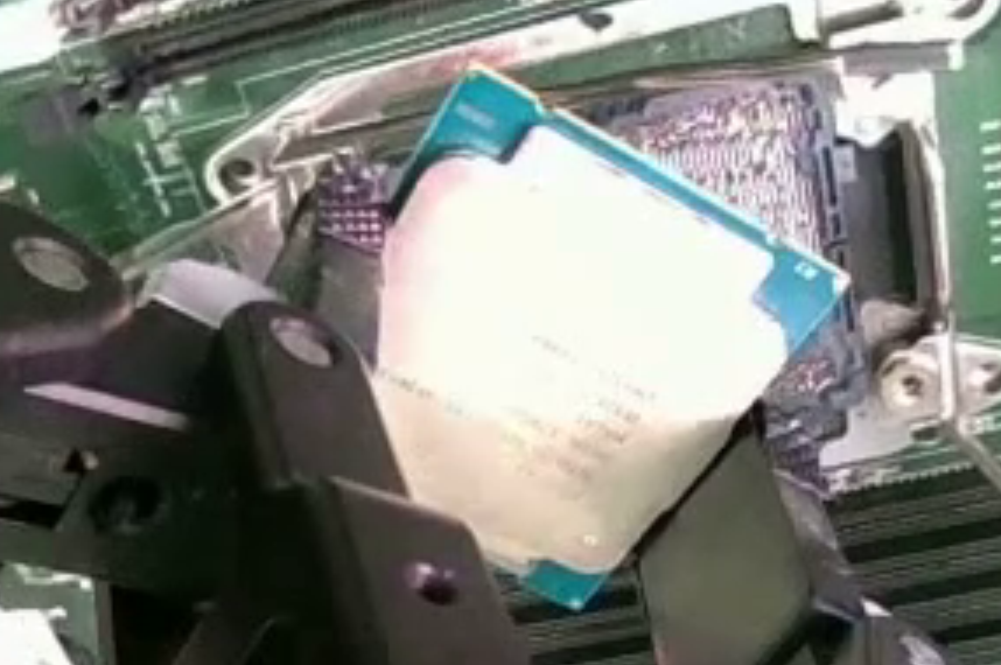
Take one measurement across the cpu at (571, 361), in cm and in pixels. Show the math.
Actual size ≈ 4.3 cm
Edge pixels: (382, 250), (719, 449)
Size in pixels = √((719 - 382)² + (449 - 250)²) = 391 px
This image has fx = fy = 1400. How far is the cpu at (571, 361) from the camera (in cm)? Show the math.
Distance = focal length · actual size / size in pixels = 1400 · 4.3 / 391 = 15.4 cm
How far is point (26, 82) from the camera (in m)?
0.165
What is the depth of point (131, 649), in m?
0.108
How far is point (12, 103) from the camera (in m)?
0.182
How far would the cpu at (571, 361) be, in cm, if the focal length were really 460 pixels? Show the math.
Distance = focal length · actual size / size in pixels = 460 · 4.3 / 391 = 5.1 cm
